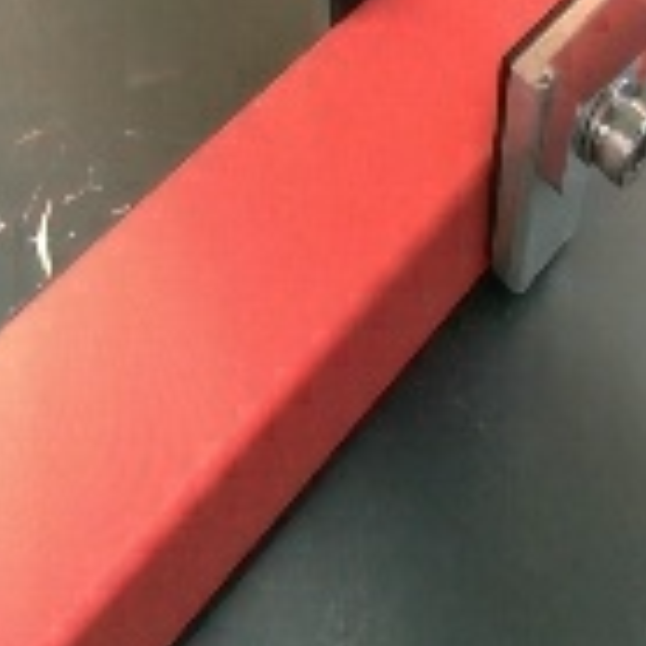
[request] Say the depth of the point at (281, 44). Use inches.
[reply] 6.8
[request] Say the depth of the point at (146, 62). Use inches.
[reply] 6.8
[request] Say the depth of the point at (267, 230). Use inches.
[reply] 5.1
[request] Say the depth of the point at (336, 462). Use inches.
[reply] 5.2
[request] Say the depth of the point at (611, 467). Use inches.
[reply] 4.9
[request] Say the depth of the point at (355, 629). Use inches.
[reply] 4.7
